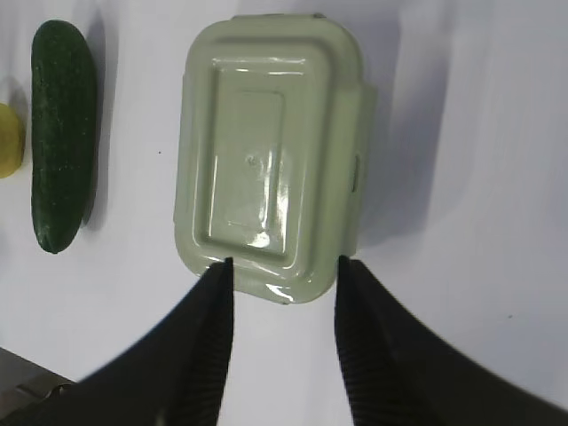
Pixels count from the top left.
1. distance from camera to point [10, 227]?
40.8cm
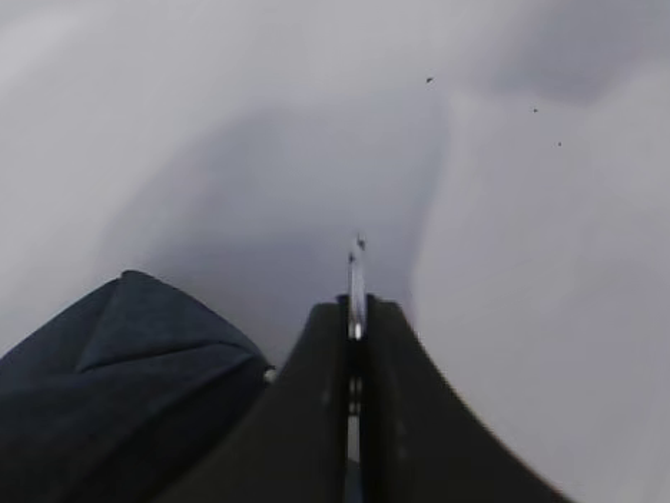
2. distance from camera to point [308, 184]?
23.8cm
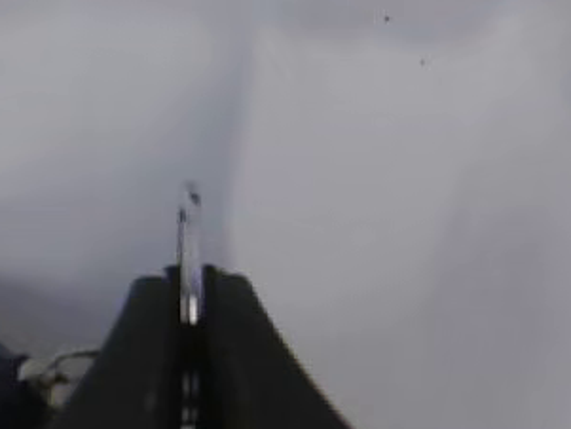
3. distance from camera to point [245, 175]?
21.9cm
